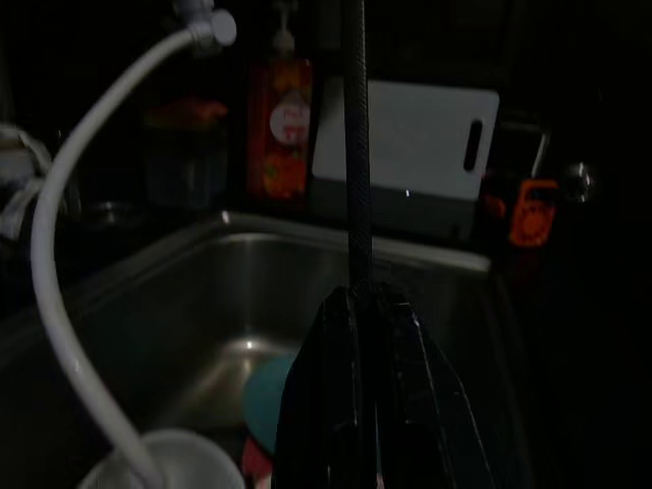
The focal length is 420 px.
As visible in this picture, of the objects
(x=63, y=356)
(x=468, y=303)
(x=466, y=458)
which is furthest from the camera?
(x=468, y=303)

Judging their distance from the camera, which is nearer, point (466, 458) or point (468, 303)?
point (466, 458)

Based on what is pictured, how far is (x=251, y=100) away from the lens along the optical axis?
556 millimetres

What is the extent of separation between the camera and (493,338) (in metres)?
0.390

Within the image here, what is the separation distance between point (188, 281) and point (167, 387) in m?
0.122

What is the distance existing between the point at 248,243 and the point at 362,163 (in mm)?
444

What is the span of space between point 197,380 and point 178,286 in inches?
4.93

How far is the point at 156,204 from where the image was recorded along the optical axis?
52.8 centimetres

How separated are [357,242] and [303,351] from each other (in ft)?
0.107

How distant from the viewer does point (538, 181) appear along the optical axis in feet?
1.672

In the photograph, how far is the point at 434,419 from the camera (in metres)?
0.065

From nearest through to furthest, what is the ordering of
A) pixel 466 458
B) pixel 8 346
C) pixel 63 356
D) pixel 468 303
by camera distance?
1. pixel 466 458
2. pixel 63 356
3. pixel 8 346
4. pixel 468 303

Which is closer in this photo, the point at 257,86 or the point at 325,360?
the point at 325,360

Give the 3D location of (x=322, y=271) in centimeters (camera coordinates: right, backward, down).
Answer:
(-1.0, -52.5, 3.7)

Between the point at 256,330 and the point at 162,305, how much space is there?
16.0 centimetres

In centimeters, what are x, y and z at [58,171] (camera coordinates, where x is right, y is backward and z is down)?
(-17.3, -26.2, -4.5)

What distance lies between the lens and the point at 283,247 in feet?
1.733

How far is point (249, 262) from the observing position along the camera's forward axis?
1.780 ft

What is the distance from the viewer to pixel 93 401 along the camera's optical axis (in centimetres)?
19.7

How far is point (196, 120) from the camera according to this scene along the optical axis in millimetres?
506

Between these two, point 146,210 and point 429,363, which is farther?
point 146,210

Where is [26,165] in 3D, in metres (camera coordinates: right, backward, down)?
(-0.251, -0.340, -0.063)

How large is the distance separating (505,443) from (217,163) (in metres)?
0.470
